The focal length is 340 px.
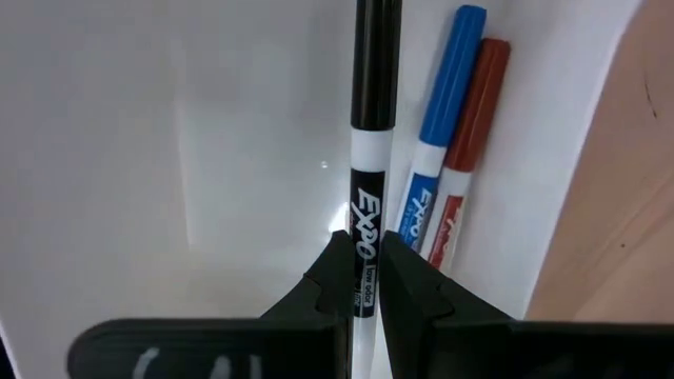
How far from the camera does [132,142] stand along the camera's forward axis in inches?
4.66

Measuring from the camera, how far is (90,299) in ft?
0.34

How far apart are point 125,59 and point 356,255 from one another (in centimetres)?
9.9

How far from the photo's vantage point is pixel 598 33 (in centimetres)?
11.8

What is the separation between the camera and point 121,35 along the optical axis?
0.11 m

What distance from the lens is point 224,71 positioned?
0.415 feet

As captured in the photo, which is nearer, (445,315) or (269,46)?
(445,315)

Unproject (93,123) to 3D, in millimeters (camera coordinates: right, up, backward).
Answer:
(-74, 21, -101)

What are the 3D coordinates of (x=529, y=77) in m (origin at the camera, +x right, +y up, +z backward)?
(0.069, 0.042, -0.124)

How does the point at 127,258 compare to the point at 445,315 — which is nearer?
the point at 445,315

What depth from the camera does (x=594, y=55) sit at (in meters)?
0.12

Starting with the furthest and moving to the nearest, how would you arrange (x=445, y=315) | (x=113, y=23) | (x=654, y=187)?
(x=654, y=187)
(x=113, y=23)
(x=445, y=315)

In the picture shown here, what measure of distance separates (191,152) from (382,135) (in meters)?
0.09

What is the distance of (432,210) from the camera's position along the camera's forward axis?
135 millimetres

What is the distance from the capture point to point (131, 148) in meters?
0.12

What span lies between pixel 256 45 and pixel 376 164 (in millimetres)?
71

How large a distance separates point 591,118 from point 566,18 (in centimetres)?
3.8

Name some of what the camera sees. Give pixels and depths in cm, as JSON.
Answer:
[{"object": "blue marker", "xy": [442, 116], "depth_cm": 12.0}, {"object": "black marker", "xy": [371, 126], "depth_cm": 8.2}, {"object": "red marker", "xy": [469, 137], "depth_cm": 12.3}]
